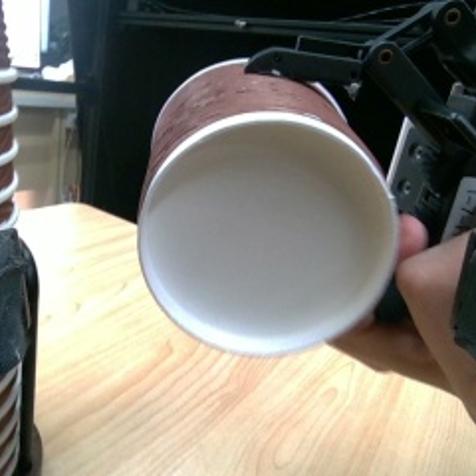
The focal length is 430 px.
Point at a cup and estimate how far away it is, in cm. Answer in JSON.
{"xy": [294, 163], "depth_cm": 11.3}
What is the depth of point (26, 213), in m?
0.60
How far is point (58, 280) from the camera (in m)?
0.44
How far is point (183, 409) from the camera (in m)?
0.29
